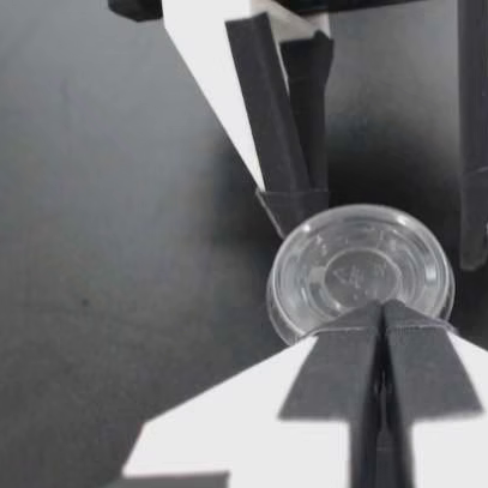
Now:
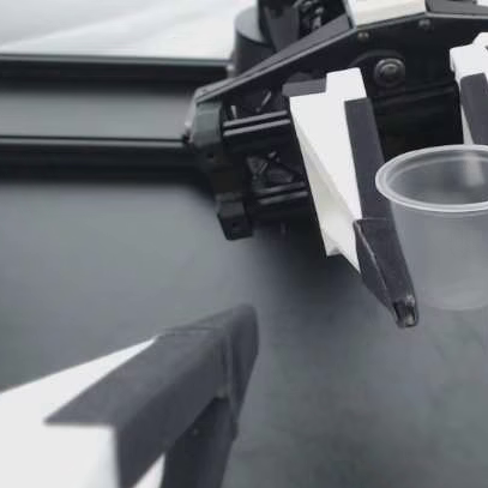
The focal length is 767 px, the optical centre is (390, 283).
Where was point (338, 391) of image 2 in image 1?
[375, 85]
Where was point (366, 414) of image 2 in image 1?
[418, 118]
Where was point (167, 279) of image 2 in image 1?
out of view
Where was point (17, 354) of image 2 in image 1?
out of view
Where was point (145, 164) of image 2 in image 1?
out of view
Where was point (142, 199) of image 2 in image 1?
out of view
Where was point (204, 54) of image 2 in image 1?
out of view
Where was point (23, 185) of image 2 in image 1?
out of view
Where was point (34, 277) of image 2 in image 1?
out of view
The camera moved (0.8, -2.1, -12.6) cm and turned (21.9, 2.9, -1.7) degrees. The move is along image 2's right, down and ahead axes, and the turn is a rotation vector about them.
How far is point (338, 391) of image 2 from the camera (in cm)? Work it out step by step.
In image 1: (375, 85)
Lens distortion: small
Without the rotation = (375, 85) rotated by (-21.9, -2.9, 1.7) degrees = (338, 382)
Disparity in y = 382 − 391 = -9 px, too small to triangulate
Estimated depth ≈ 39.7 cm
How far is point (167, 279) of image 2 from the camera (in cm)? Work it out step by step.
In image 1: out of view, so can't triangulate
Estimated depth ≈ 46.9 cm
